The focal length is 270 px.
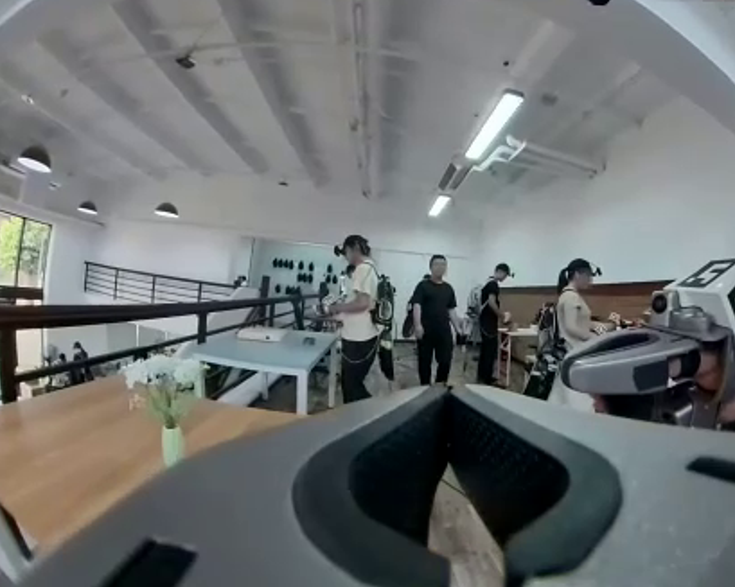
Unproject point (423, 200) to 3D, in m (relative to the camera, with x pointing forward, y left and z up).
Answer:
(5.693, -1.184, 2.080)

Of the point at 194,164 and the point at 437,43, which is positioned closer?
the point at 437,43

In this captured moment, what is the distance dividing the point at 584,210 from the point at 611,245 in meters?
0.65

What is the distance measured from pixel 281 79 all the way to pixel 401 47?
5.488 feet

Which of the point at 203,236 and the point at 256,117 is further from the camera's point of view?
the point at 203,236

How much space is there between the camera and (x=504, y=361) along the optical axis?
139.76 inches

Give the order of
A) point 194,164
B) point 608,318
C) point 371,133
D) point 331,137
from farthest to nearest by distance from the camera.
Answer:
point 194,164, point 331,137, point 371,133, point 608,318

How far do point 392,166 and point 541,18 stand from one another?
11.658ft

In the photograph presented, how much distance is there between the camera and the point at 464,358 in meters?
4.37

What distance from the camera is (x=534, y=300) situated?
3.73m

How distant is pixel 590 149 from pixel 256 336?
13.554 ft

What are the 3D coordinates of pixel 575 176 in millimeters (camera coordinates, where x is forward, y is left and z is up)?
(2466, -2503, 1417)

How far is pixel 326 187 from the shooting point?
5890mm

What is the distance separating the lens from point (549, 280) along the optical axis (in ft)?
10.97

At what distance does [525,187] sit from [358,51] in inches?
136.53

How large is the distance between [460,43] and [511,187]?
123.04 inches

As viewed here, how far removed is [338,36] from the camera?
185.5 centimetres

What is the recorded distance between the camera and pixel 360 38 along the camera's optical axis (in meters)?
1.83

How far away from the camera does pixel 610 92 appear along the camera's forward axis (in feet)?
4.66

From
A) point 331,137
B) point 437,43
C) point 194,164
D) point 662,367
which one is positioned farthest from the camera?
point 194,164

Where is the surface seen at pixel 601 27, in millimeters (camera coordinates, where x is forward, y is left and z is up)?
(406, -702, 870)

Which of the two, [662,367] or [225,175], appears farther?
[225,175]

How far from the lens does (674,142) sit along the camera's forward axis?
1.18m
